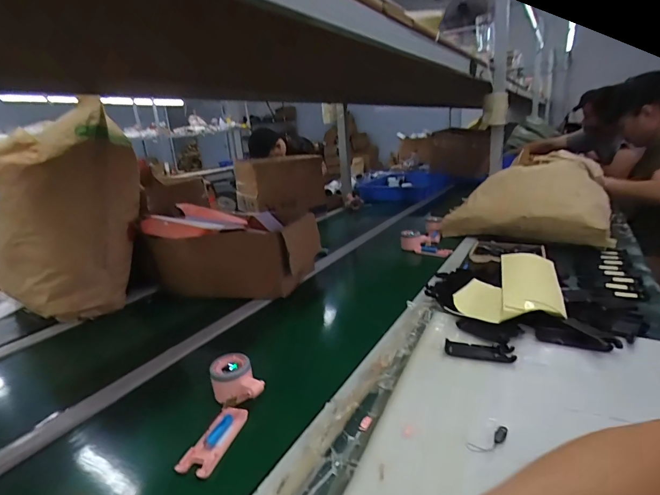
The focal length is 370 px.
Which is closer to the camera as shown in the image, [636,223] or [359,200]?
[636,223]

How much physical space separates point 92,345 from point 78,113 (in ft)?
1.71

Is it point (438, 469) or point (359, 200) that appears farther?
point (359, 200)

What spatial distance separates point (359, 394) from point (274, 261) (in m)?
0.38

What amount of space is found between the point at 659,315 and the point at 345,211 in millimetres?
1326

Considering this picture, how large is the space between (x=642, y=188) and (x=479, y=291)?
1139mm

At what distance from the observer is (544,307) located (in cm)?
64.5

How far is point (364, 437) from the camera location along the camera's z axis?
451mm

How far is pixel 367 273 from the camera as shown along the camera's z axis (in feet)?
3.75

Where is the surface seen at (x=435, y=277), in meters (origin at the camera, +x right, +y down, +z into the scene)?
(0.254, 0.072, 0.898)

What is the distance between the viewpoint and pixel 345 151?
180.4 centimetres

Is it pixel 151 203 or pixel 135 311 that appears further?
pixel 151 203

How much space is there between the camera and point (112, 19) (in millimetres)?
1362

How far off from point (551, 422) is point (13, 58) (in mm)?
2185

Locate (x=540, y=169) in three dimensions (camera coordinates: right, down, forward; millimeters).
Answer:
(687, -256, 1227)

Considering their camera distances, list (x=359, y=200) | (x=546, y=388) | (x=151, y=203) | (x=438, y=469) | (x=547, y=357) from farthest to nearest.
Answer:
(x=359, y=200)
(x=151, y=203)
(x=547, y=357)
(x=546, y=388)
(x=438, y=469)

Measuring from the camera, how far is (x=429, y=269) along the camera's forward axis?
1.10 meters

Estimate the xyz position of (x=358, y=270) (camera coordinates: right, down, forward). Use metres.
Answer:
(0.088, 0.073, 1.162)

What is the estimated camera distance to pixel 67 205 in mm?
773

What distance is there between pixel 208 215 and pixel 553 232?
973 mm

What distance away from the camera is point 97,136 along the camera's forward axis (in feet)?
2.67

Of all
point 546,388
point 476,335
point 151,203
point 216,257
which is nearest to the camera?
point 546,388

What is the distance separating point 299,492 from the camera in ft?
1.27
